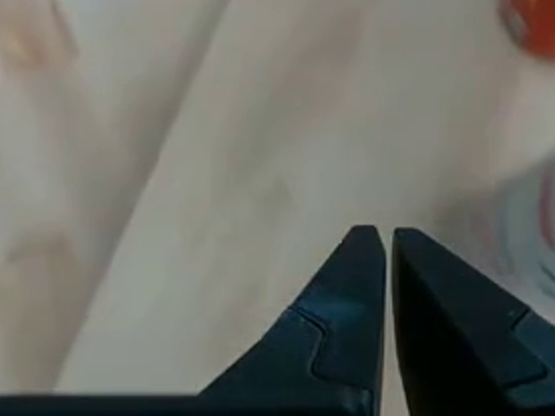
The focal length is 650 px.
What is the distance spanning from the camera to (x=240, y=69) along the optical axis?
12.90 inches

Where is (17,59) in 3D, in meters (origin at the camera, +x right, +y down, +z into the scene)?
(-0.147, -0.085, 0.380)

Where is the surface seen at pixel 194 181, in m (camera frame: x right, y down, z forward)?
(-0.039, -0.013, 0.320)

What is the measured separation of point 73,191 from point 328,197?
0.474ft

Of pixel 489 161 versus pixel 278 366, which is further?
pixel 489 161

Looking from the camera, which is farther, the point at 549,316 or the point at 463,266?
the point at 549,316

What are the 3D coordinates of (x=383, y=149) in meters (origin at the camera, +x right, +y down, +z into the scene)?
(0.053, -0.029, 0.319)

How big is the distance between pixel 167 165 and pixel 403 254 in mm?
241

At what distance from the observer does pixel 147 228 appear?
31.8 centimetres

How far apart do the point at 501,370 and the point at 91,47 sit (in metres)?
0.359

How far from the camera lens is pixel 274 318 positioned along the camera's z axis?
31.1 cm

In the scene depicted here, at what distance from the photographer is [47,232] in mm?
365

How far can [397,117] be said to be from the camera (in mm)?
321

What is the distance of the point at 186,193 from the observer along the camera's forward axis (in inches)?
12.59

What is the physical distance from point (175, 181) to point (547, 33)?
0.191 meters

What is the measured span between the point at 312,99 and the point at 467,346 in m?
0.267

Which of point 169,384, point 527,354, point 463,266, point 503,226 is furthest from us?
point 169,384

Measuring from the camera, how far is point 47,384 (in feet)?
1.164

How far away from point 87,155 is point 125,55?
0.061m

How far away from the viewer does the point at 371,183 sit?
1.042 feet

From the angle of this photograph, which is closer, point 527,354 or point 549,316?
point 527,354

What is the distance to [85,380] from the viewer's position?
309mm

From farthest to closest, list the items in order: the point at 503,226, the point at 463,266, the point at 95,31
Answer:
the point at 95,31 → the point at 503,226 → the point at 463,266
